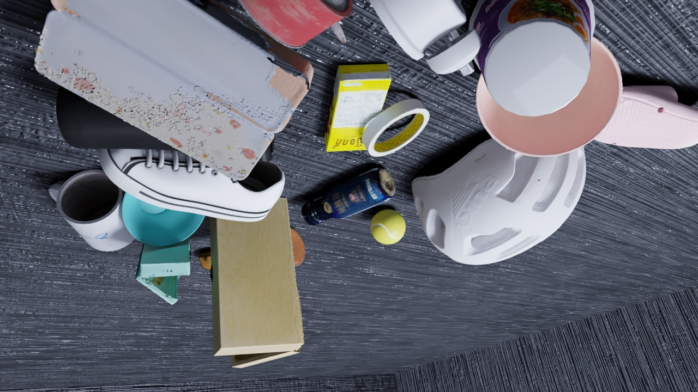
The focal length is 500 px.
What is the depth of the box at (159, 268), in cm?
76.7
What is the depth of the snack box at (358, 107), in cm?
63.1
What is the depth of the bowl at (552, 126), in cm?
57.5
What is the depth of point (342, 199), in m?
0.787
